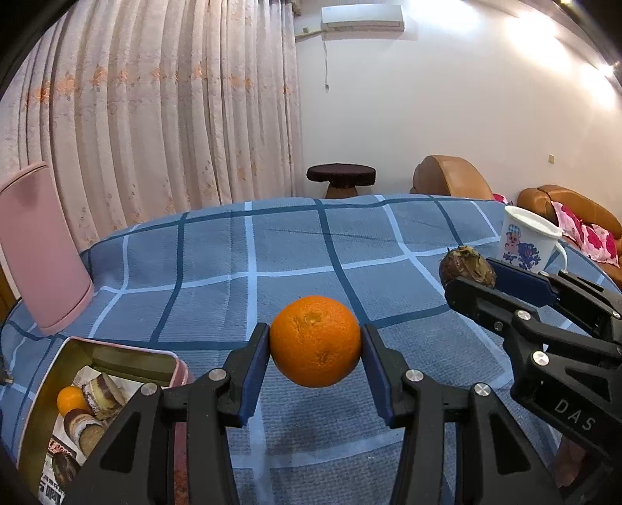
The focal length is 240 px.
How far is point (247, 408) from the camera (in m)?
0.070
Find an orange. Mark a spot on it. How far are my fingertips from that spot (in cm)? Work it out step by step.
Where the fingertips would meet: at (312, 330), depth ≈ 13.1 cm
Orange: at (314, 333), depth ≈ 10.1 cm
Ahead = object depth − fingertip depth = 10.1 − 13.1 = -3.0 cm
Right of the fingertips ≈ 0.1 cm
Down from the fingertips ≈ -0.6 cm
Straight-line distance = √(ahead² + right² + down²) = √((-3.0)² + 0.1² + (-0.6)²) = 3.1 cm
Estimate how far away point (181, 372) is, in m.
0.123
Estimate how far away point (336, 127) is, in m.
2.169
